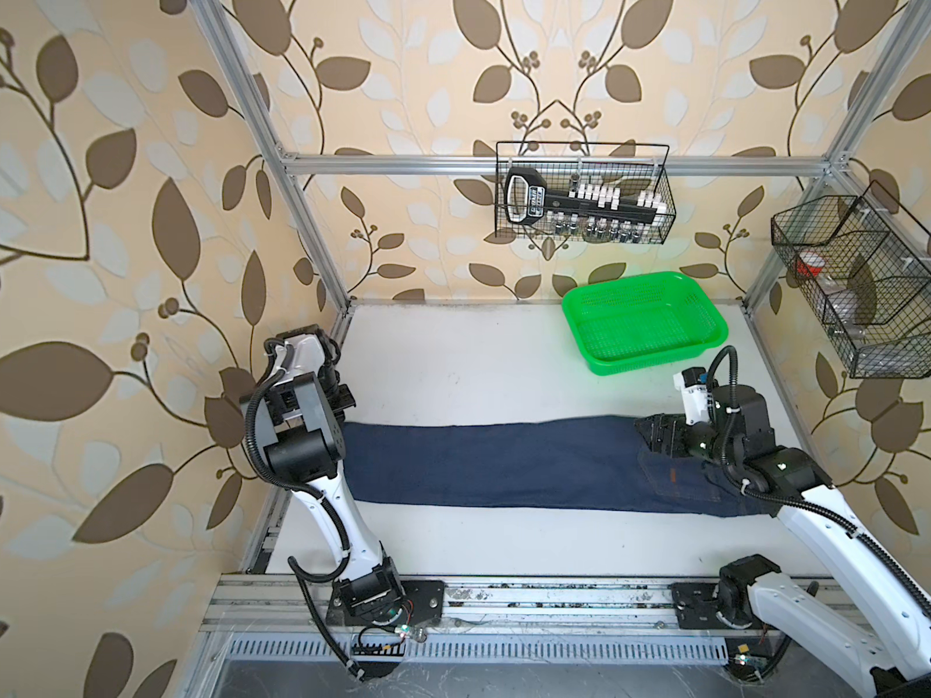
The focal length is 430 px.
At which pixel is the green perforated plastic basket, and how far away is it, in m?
(622, 324), 1.174 m
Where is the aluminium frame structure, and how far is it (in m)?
(286, 167), 0.932 m
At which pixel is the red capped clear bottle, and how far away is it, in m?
(810, 264), 0.823 m
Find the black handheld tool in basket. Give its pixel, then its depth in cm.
(527, 200), 86.7 cm
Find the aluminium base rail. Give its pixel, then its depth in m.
(262, 619), 0.741 m
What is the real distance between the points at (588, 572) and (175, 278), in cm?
86.5
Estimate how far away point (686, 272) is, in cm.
119.4
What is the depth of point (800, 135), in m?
0.902
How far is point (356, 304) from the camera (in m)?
1.260
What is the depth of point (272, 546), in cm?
83.5
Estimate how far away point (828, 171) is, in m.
0.929
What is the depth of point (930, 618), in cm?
41.1
